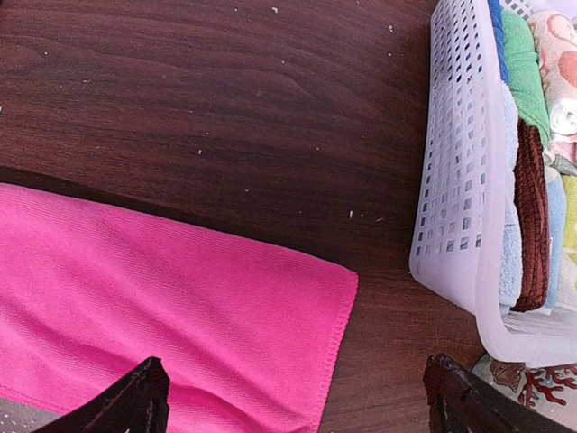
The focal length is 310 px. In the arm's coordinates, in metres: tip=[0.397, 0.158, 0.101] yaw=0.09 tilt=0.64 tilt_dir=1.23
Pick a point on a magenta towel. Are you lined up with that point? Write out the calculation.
Magenta towel: at (109, 286)
Spot straight below the gripper: (256, 330)
Gap right in the image ≈ -0.086 m
Gap up in the image ≈ 0.025 m
Image right, in the arm's axes = (cos(yaw), sin(yaw)) = (cos(0.09), sin(0.09)) = (0.996, 0.090)
Image up, in the arm's axes = (-sin(yaw), cos(yaw)) = (-0.090, 0.996)
Move = gap right × image right + gap up × image up = -0.086 × (0.996, 0.090) + 0.025 × (-0.090, 0.996) = (-0.088, 0.017) m
Target = tip + move = (0.397, 0.158) + (-0.088, 0.017) = (0.309, 0.175) m
Length of the move = √((-0.088)² + 0.017²) = 0.090 m
Lined up (within 0.02 m)? 0.090 ≥ 0.02, so no
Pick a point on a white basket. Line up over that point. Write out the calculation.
White basket: at (457, 238)
Spot straight below the gripper: (256, 330)
Gap right in the image ≈ 0.095 m
Gap up in the image ≈ 0.049 m
Image right, in the arm's axes = (cos(yaw), sin(yaw)) = (cos(0.09), sin(0.09)) = (0.996, 0.090)
Image up, in the arm's axes = (-sin(yaw), cos(yaw)) = (-0.090, 0.996)
Move = gap right × image right + gap up × image up = 0.095 × (0.996, 0.090) + 0.049 × (-0.090, 0.996) = (0.090, 0.057) m
Target = tip + move = (0.397, 0.158) + (0.090, 0.057) = (0.487, 0.215) m
Length of the move = √(0.090² + 0.057²) = 0.107 m
Lined up already (within 0.02 m)? 0.107 ≥ 0.02, so no
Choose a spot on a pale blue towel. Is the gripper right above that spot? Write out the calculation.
Pale blue towel: at (511, 262)
Spot straight below the gripper: (256, 330)
Gap right in the image ≈ 0.126 m
Gap up in the image ≈ 0.033 m
Image right, in the arm's axes = (cos(yaw), sin(yaw)) = (cos(0.09), sin(0.09)) = (0.996, 0.090)
Image up, in the arm's axes = (-sin(yaw), cos(yaw)) = (-0.090, 0.996)
Move = gap right × image right + gap up × image up = 0.126 × (0.996, 0.090) + 0.033 × (-0.090, 0.996) = (0.123, 0.044) m
Target = tip + move = (0.397, 0.158) + (0.123, 0.044) = (0.520, 0.202) m
Length of the move = √(0.123² + 0.044²) = 0.131 m
Lined up (within 0.02 m)? 0.131 ≥ 0.02, so no
